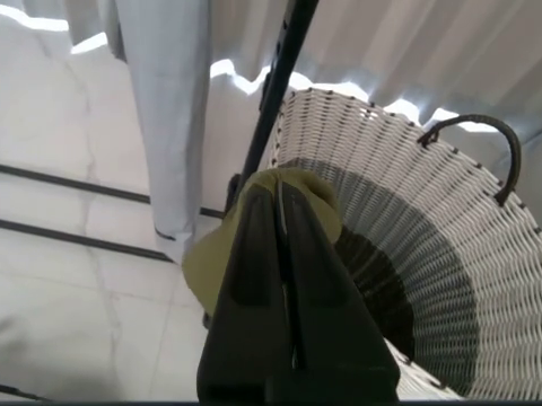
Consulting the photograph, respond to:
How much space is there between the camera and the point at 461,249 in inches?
25.03

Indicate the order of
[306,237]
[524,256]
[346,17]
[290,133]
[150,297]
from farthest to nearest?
1. [346,17]
2. [150,297]
3. [290,133]
4. [524,256]
5. [306,237]

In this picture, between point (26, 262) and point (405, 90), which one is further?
point (405, 90)

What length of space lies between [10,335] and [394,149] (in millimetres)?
796

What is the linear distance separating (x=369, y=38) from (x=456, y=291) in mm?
834

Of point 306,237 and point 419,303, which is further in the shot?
point 419,303

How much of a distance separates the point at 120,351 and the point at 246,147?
24.67 inches

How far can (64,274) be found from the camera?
2.478 feet

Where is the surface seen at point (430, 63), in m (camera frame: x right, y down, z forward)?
(0.494, -0.435, 1.179)

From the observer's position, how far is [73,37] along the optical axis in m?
1.115

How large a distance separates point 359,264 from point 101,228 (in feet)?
1.959

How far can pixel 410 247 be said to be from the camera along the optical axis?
2.389ft

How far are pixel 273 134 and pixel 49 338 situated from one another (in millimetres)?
594

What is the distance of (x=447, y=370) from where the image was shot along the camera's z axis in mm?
611

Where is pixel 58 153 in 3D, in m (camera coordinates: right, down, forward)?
(-0.556, -0.128, 0.910)

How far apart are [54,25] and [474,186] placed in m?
1.301

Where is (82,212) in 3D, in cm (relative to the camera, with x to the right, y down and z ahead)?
(-45.0, 2.3, 84.0)

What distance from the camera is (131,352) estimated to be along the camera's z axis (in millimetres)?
709

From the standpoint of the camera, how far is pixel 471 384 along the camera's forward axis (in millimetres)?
550

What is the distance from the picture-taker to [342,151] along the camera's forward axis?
2.258ft

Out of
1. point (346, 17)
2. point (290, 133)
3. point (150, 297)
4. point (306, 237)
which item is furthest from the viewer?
point (346, 17)

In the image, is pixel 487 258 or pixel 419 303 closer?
pixel 487 258

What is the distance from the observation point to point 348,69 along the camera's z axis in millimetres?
1241
